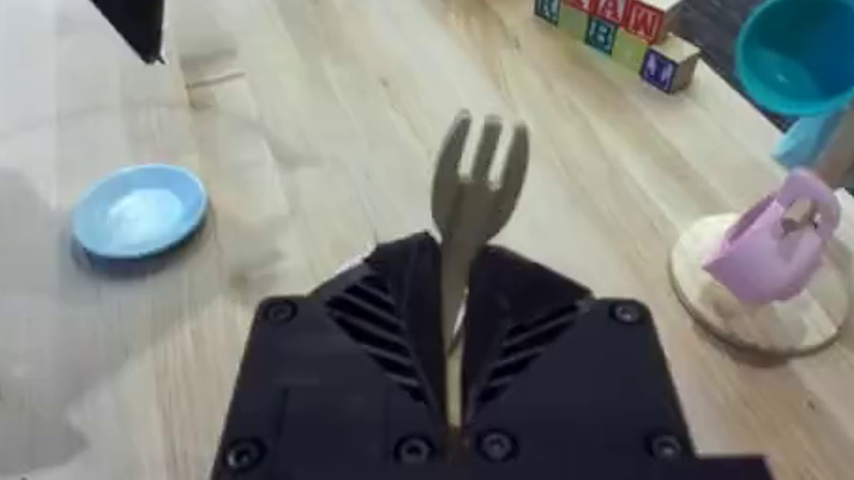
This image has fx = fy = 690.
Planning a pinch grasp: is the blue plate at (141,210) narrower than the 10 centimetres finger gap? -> yes
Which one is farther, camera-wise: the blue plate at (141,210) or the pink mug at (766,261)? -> the blue plate
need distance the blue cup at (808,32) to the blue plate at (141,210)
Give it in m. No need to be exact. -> 0.38 metres
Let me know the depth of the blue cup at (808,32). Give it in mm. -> 310 millimetres
